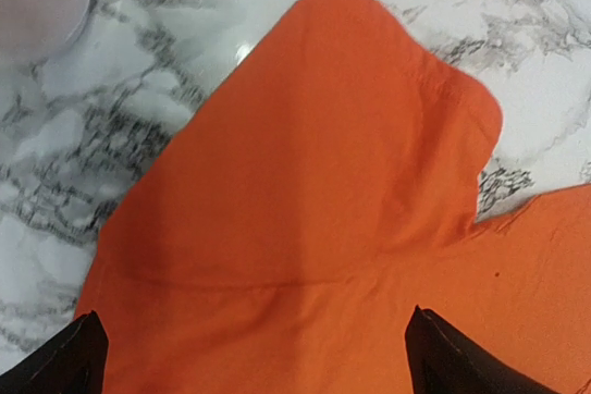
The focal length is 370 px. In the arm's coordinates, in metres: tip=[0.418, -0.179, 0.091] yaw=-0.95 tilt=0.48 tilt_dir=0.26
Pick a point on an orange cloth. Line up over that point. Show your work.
Orange cloth: at (263, 268)
Spot straight below the gripper: (227, 261)
Gap right in the image ~ 0.017 m
Gap up in the image ~ -0.005 m
Image right, in the arm's axes = (cos(yaw), sin(yaw)) = (cos(-0.95), sin(-0.95)) = (0.582, -0.813)
Image up, in the arm's axes = (-sin(yaw), cos(yaw)) = (0.813, 0.582)
Move = gap right * image right + gap up * image up = 0.017 * (0.582, -0.813) + (-0.005) * (0.813, 0.582) = (0.006, -0.017) m
New position = tip + move = (0.418, -0.179) + (0.006, -0.017) = (0.424, -0.196) m
Length of the move = sqrt(0.006**2 + (-0.017)**2) = 0.018 m
Already lined up (within 0.02 m)? 0.018 < 0.02, so yes
